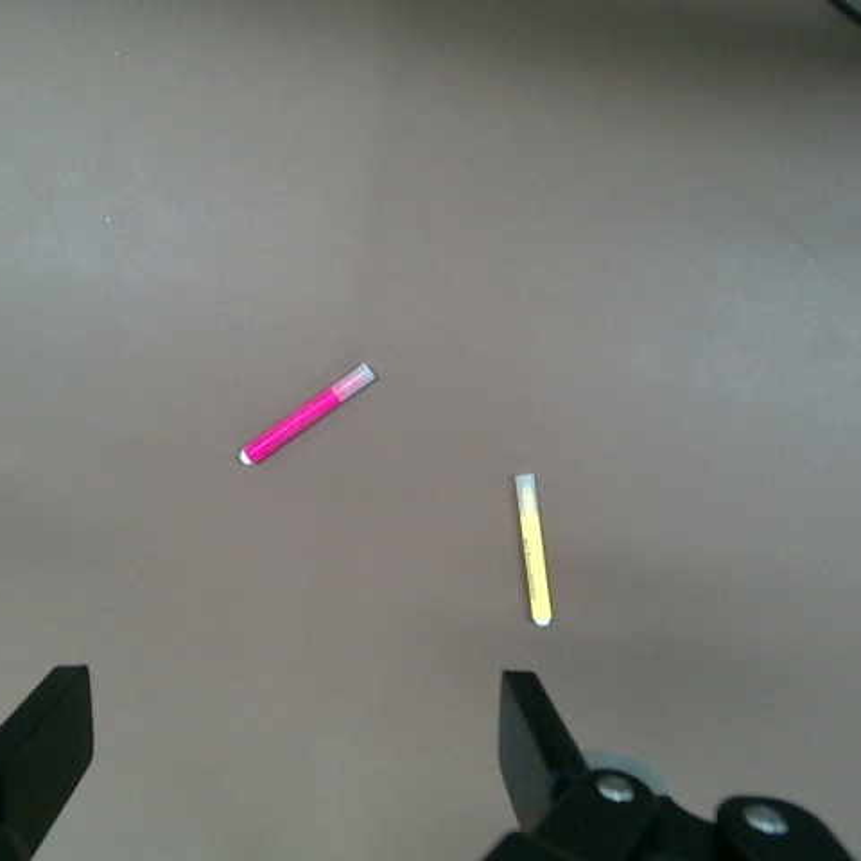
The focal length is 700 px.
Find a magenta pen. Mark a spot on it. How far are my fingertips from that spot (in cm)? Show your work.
Where the fingertips would meet: at (303, 686), depth: about 16.4 cm
Magenta pen: at (338, 393), depth: about 59.2 cm
Ahead = object depth - fingertip depth = 59.2 - 16.4 = 42.8 cm
Right of the fingertips: about 0.2 cm
Down from the fingertips: about -9.3 cm
Total distance = sqrt(ahead^2 + right^2 + down^2) = sqrt(42.8^2 + 0.2^2 + (-9.3)^2) = 43.8 cm
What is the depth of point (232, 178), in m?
0.58
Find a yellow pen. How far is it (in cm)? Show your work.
Position in the image: (526, 483)
Edges: (524, 474), (543, 625)
Size in pixels = sqrt((543 - 524)^2 + (625 - 474)^2) = 152 px
True size: about 13.4 cm
Depth = focal length * true size / size in pixels = 700 * 13.4 / 152 = 61.7 cm
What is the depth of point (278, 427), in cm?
59.6
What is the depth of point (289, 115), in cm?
57.3
